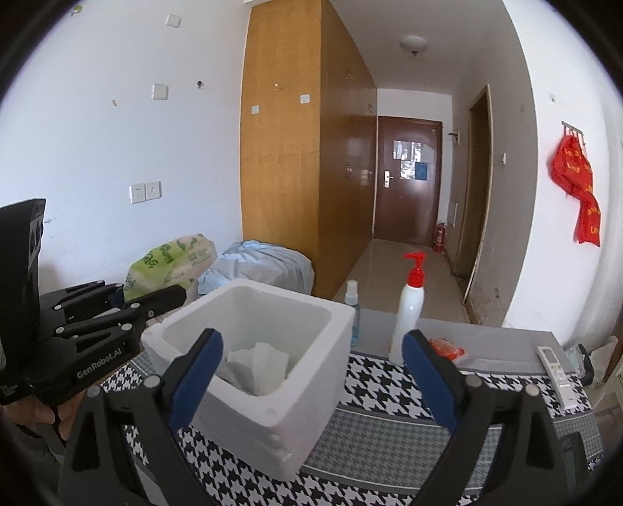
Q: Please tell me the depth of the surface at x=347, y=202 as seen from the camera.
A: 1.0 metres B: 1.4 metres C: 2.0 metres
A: C
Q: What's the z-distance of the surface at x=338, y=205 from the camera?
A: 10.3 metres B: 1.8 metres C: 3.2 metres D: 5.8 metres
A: B
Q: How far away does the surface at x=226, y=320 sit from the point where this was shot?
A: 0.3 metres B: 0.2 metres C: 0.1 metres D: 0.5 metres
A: A
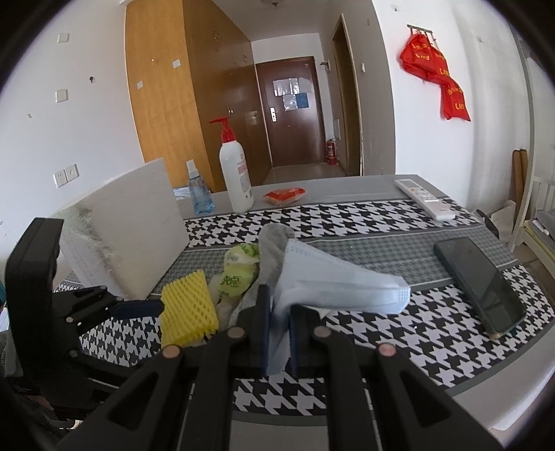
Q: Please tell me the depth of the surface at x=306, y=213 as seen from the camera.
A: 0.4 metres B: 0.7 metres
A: A
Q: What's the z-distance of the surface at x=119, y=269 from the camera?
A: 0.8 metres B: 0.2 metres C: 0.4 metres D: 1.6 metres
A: B
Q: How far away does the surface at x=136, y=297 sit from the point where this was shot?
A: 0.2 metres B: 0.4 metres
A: A
